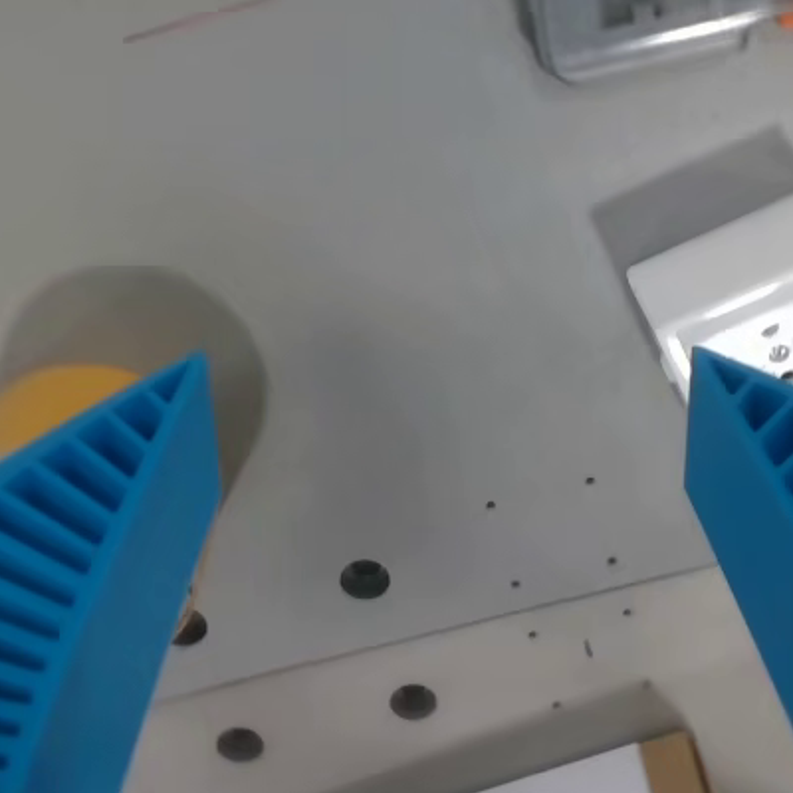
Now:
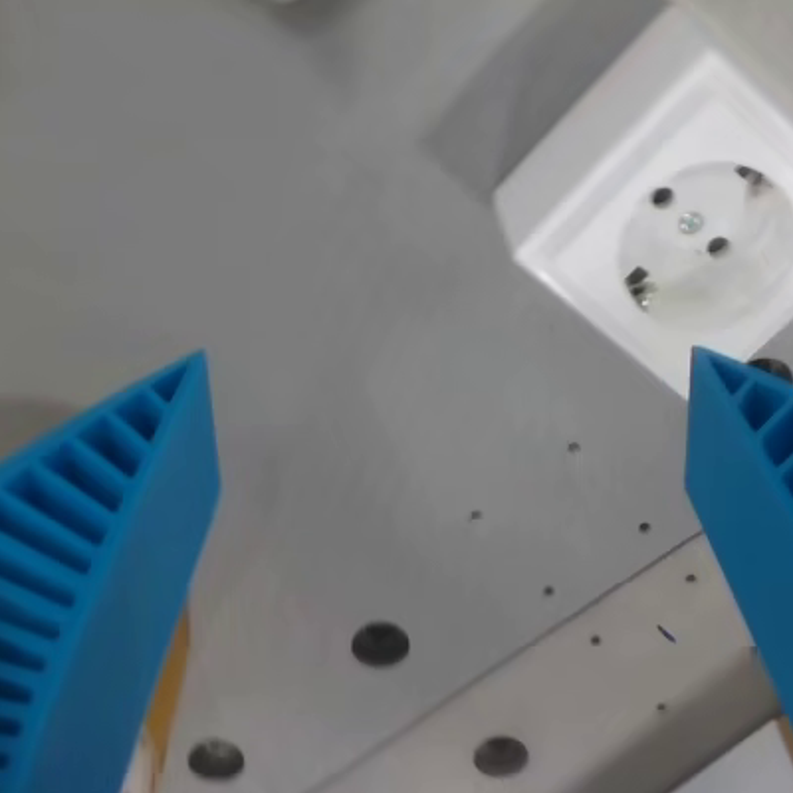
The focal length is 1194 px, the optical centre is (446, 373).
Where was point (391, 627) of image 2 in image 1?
[379, 568]
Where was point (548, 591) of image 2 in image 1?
[514, 584]
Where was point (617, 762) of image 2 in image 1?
[501, 737]
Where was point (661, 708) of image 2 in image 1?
[555, 705]
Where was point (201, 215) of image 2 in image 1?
[401, 196]
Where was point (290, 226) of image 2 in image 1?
[464, 232]
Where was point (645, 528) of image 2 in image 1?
[612, 561]
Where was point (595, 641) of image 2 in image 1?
[532, 635]
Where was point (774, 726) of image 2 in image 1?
[637, 747]
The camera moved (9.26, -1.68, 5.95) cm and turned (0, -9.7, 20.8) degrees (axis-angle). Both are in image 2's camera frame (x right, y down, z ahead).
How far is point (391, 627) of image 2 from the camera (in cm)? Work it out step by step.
Match in image 1: (379, 568)
Lens distortion: small
Corrected for the turn = (379, 568) rotated by (0, 9.7, -20.8) degrees = (652, 544)
Shift in x = 652 - 391 = 261 px
Pixels from centre = 652 - 446 = 206 px
Depth = (focal length * move right - pixels from centre * move ahead) / shift = (1194 * 9.26 - 206 * 5.95) / 261 = (11056.44 - 1225.7) / 261 = 9830.74 / 261 = 37.7 cm
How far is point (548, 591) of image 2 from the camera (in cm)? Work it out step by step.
Match in image 1: (514, 584)
Lens distortion: small
Corrected for the turn = (514, 584) rotated by (0, 9.7, -20.8) degrees = (790, 514)
Shift in x = 790 - 548 = 242 px
Pixels from centre = 790 - 446 = 344 px
Depth = (focal length * move right - pixels from centre * move ahead) / shift = (1194 * 9.26 - 344 * 5.95) / 242 = (11056.44 - 2046.8) / 242 = 9009.64 / 242 = 37.2 cm
